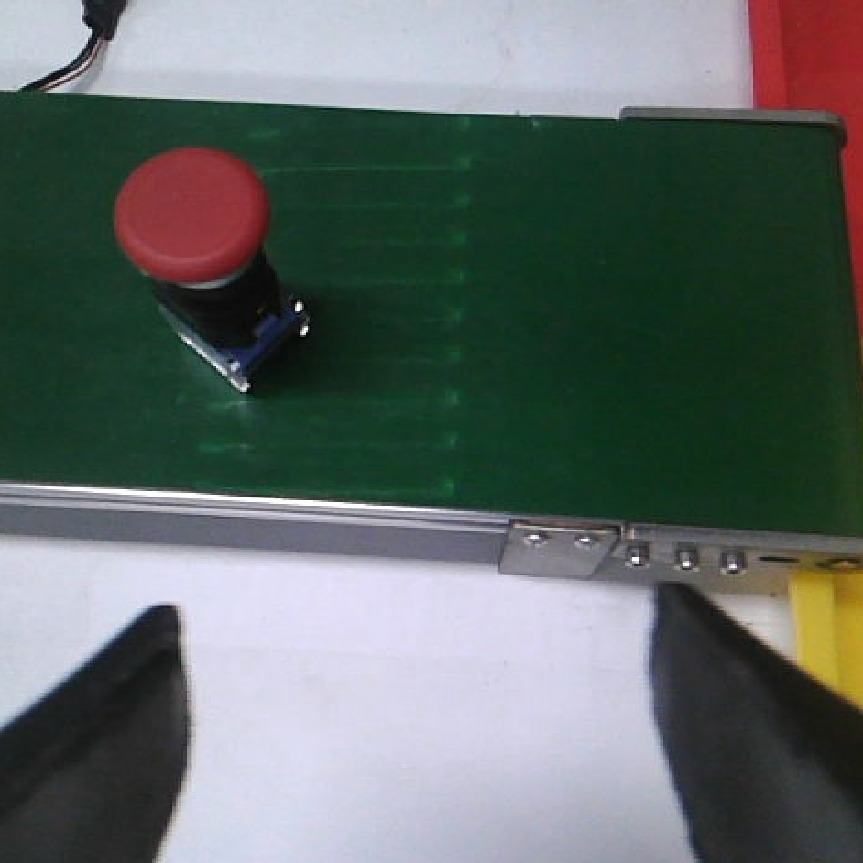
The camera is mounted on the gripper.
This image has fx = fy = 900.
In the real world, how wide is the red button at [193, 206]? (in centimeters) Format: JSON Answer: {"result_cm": 3.6}
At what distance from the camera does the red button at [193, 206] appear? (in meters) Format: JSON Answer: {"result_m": 0.215}
